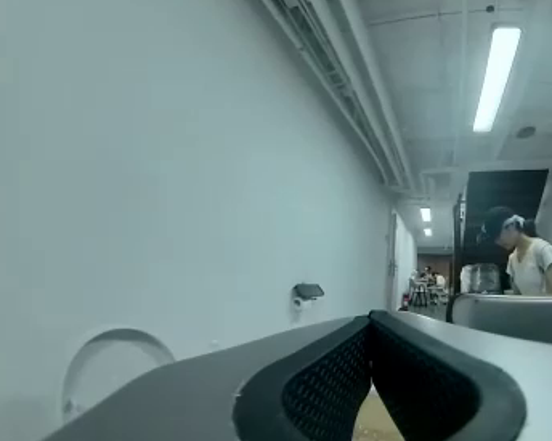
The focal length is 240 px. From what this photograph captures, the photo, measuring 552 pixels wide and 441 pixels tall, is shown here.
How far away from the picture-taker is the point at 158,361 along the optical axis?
2.087 feet

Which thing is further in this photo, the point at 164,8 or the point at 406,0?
the point at 406,0

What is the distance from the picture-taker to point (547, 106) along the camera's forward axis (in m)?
1.18

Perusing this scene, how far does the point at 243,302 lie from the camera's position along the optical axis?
1.19 meters

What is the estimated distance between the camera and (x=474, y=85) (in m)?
1.42

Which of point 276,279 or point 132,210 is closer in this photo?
point 132,210

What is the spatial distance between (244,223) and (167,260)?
1.351ft

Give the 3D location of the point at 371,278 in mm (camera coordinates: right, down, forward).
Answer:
(1177, 773, 2927)

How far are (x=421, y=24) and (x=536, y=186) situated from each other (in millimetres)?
2995

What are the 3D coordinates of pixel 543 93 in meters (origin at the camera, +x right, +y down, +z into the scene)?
(2.297, -1.112, 1.096)

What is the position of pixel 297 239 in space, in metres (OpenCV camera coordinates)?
(0.134, 0.125, 1.575)

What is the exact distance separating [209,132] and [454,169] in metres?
2.97

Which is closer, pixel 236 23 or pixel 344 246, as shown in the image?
pixel 236 23

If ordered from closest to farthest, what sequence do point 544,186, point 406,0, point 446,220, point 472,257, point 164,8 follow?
point 164,8, point 406,0, point 544,186, point 472,257, point 446,220

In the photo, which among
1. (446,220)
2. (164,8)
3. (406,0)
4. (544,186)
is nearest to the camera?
(164,8)

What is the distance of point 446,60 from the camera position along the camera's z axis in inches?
51.96

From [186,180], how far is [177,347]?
0.62 meters

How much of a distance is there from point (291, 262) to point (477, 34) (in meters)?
2.09

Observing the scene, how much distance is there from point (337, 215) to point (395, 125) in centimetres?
101.0

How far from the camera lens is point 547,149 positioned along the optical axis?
164.8cm

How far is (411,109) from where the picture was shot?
2.03 m

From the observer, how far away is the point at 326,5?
103.2cm

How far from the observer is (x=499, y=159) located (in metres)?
2.14
